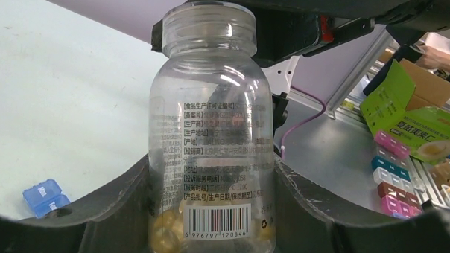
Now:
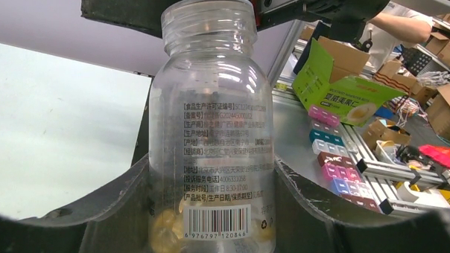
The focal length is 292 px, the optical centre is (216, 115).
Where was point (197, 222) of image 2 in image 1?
moved
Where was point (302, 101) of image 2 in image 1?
[368, 124]
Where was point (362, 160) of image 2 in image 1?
[429, 201]
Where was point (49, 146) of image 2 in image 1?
[118, 120]
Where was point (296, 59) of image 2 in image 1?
[368, 80]
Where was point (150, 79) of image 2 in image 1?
hidden
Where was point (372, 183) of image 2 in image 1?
hidden
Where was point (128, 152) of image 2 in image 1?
hidden
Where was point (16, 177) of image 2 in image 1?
[86, 142]
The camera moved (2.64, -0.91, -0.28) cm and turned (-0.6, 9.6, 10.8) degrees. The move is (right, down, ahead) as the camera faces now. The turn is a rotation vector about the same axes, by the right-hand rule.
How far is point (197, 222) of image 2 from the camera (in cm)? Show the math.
In image 1: it moved, so can't triangulate
Estimated depth ~ 9.7 cm
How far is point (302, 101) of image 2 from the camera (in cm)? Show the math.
In image 1: (368, 124)
Lens distortion: small
With the camera's turn undone = (368, 124) rotated by (0.6, -9.6, -10.8) degrees = (309, 98)
Parallax in x = 309 - 302 = 7 px, too small to triangulate
Estimated depth ~ 91.0 cm
